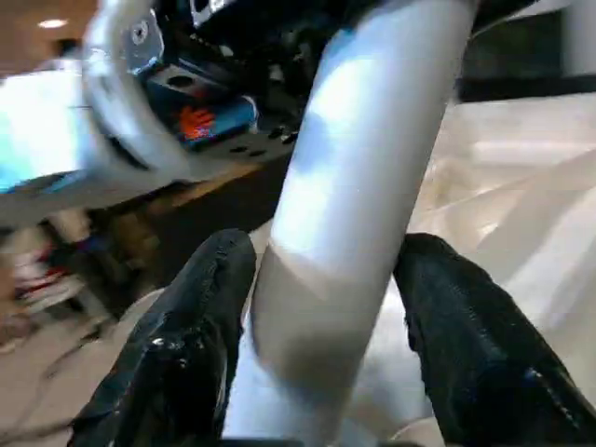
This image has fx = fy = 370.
Q: Estimate the distance between the camera and the surface at (228, 114). Measure in centimetres. A rough figure will do.
A: Around 13 centimetres.
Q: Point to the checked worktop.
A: Not in view.
